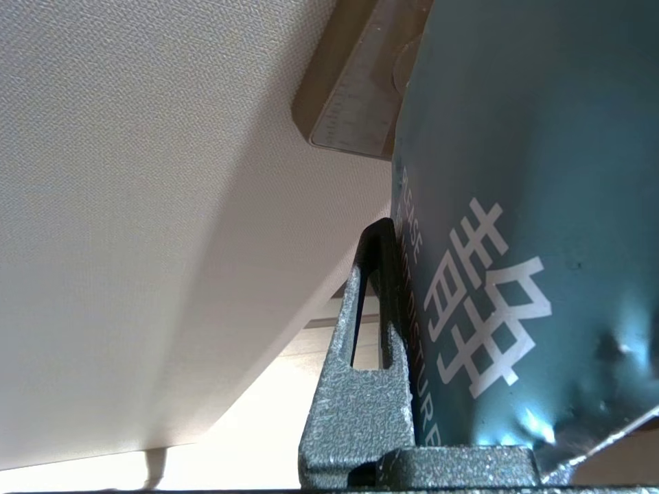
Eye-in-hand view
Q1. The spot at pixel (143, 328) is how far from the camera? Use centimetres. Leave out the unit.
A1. 35.2

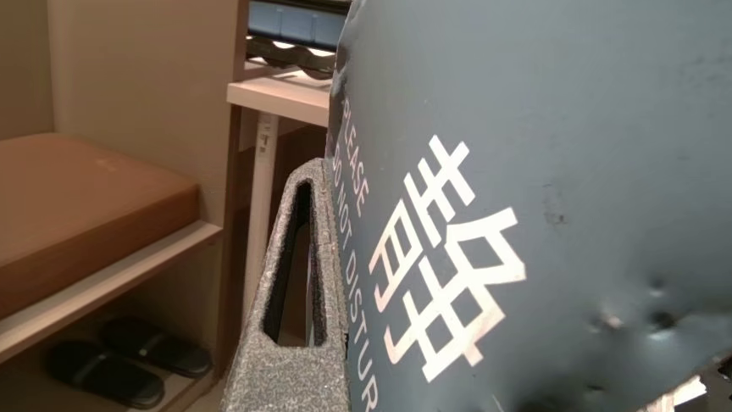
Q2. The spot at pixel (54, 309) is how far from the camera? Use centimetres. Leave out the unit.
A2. 75.1

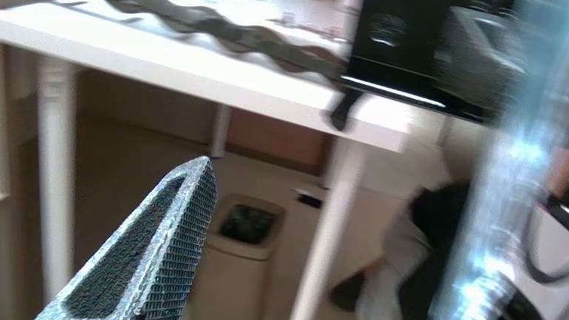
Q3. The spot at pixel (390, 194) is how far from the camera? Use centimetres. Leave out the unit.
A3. 209.8

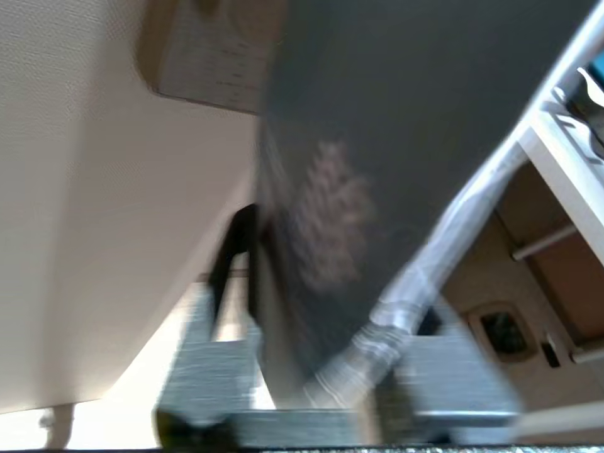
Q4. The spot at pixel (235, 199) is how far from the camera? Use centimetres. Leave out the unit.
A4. 30.5

